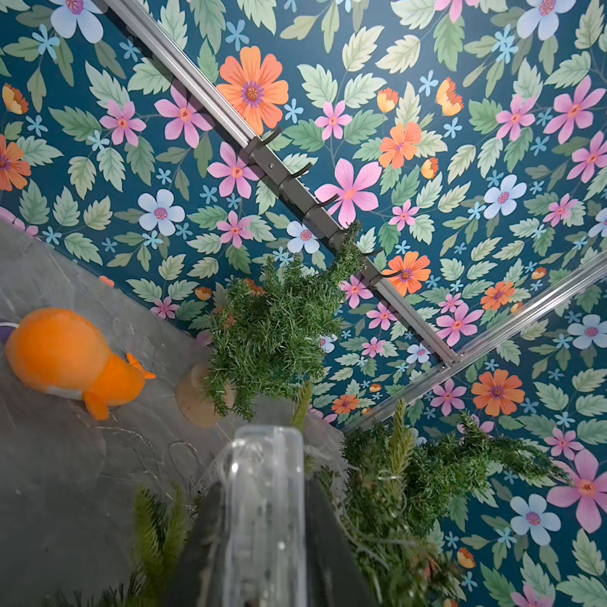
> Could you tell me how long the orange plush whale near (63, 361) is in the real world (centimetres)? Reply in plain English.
The longest visible dimension of the orange plush whale near (63, 361) is 17.0 centimetres.
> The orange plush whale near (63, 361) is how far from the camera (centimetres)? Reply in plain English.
Relative to the camera, the orange plush whale near (63, 361) sits at a depth of 42.9 centimetres.
